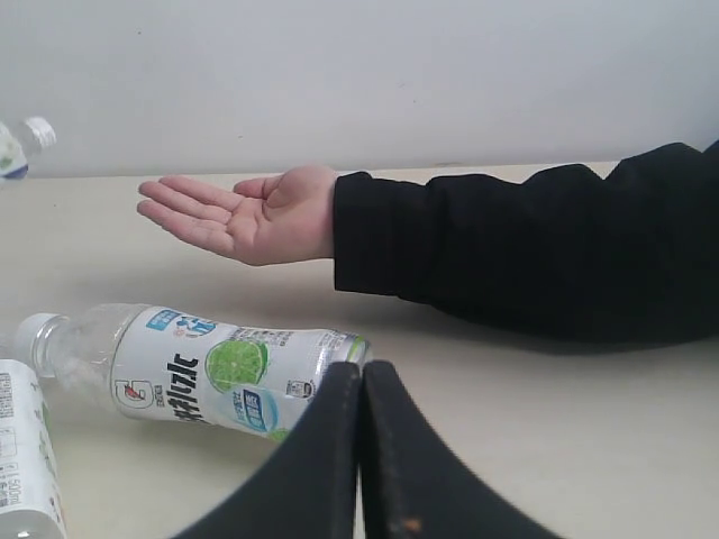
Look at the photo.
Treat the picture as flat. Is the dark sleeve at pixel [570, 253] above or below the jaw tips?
above

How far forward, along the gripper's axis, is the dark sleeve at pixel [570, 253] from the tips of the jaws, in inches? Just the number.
8.6

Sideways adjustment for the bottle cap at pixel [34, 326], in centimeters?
20.2 left

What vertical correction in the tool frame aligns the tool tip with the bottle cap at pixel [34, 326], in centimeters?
9.5 down

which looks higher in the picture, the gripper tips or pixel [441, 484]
the gripper tips

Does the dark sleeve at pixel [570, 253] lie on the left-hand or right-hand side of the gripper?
right

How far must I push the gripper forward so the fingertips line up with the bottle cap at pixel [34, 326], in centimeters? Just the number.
21.3

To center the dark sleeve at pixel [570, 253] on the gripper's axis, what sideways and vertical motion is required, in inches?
5.2 right, 2.0 down

